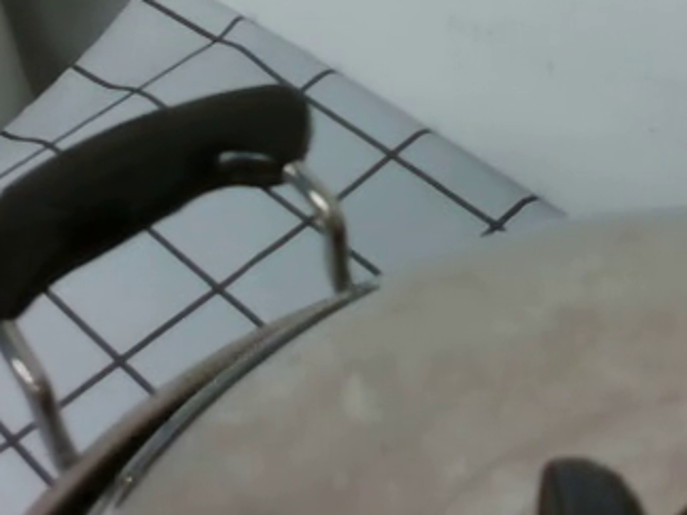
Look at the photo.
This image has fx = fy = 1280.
- lens-to-point at (x=622, y=66) distance: 40 cm
- the point at (x=365, y=376) range from camera: 20 cm
- camera range to the point at (x=456, y=143): 49 cm
- real distance the point at (x=622, y=66) to the point at (x=624, y=193): 5 cm
